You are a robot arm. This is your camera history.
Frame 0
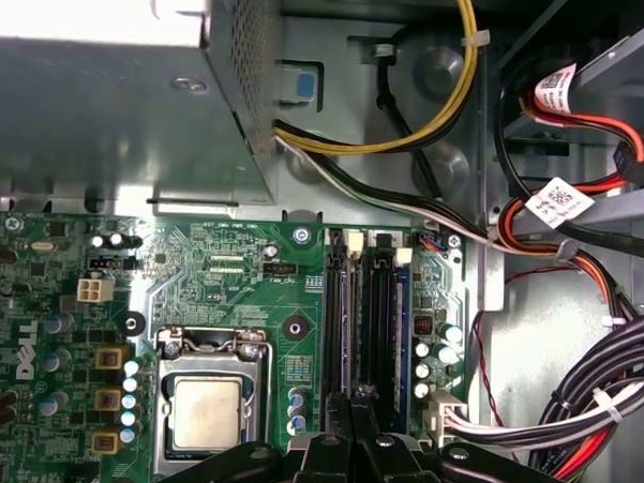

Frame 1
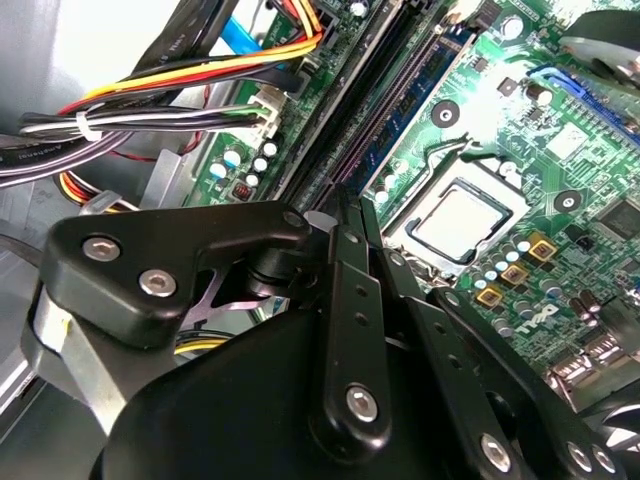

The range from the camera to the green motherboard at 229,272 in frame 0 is 7.8 in.
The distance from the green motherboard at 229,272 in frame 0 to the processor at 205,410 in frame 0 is 2.5 in.
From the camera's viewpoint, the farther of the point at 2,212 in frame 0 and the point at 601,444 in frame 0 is the point at 2,212 in frame 0.
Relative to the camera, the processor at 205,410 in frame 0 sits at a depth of 7.4 in.
